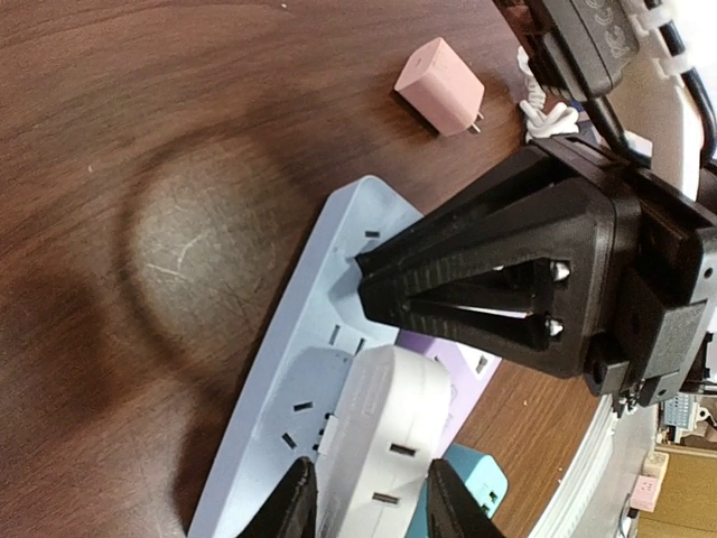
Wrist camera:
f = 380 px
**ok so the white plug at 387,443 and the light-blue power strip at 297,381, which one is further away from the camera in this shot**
the light-blue power strip

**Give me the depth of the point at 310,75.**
0.162 m

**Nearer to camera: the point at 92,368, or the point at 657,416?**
the point at 92,368

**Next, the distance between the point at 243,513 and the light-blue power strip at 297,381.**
0.054 m

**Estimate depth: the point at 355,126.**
0.177 m

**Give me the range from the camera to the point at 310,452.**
0.126 m

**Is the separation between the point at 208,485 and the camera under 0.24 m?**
yep

